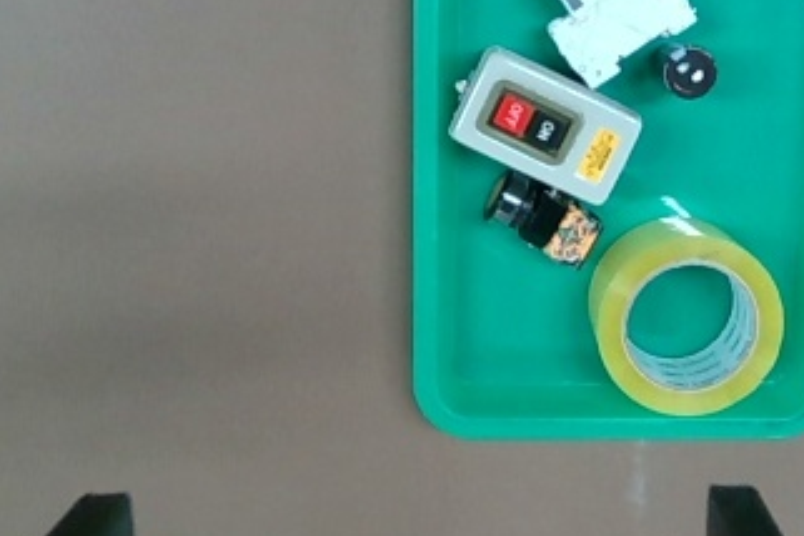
Within the frame, could more equal-width items be lined up side by side to the right of the tape than to its left?

no

Is the right half of the image free of the tape?

no

